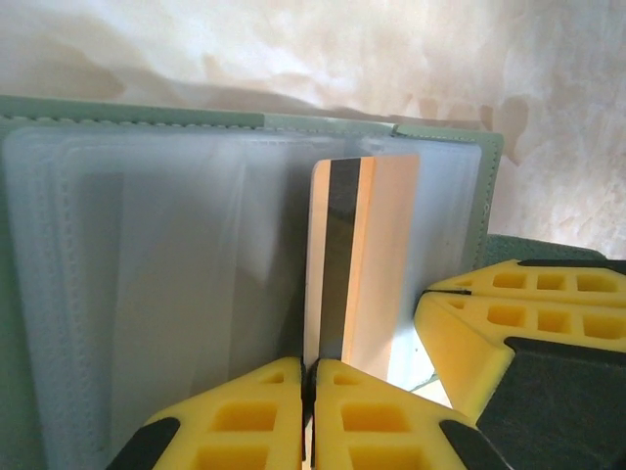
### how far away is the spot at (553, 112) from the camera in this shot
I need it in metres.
0.177 m

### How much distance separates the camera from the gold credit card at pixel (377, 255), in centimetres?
11.0 cm

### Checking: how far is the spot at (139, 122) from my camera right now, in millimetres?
69 mm

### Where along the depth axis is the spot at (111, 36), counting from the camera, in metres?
0.064 m

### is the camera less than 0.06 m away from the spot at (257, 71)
No

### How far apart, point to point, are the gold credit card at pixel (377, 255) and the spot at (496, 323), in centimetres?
4.6 cm

